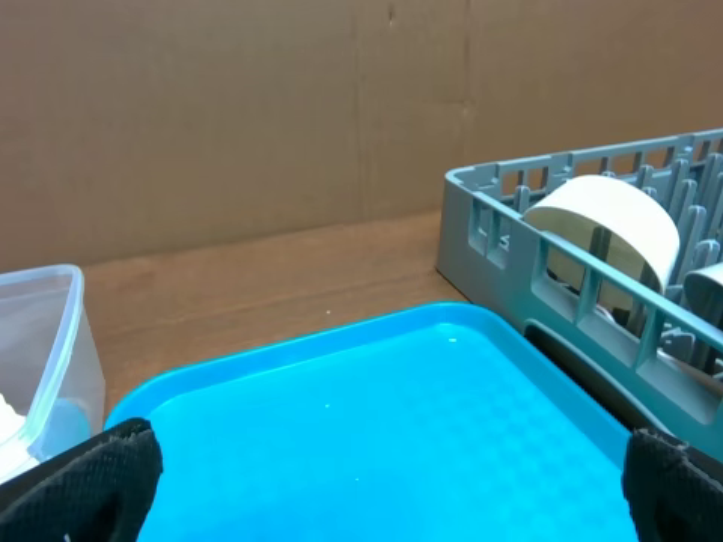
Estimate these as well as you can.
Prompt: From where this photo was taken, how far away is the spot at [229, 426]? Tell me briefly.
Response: About 34.2 cm.

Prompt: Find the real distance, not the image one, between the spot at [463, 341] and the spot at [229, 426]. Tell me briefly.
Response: Straight line: 19.2 cm.

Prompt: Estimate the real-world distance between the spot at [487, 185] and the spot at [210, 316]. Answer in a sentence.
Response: They're about 30.9 cm apart.

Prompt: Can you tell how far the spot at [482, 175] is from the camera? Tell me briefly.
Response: Approximately 50.9 cm.

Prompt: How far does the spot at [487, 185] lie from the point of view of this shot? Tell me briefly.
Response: Estimated at 51.4 cm.

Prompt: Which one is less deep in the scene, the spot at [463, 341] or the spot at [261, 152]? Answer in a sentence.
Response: The spot at [463, 341] is closer.

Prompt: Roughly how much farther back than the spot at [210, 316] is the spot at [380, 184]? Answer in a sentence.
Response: It's 17.6 cm farther away.

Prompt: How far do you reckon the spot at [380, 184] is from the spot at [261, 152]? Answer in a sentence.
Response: I get 15.6 cm.

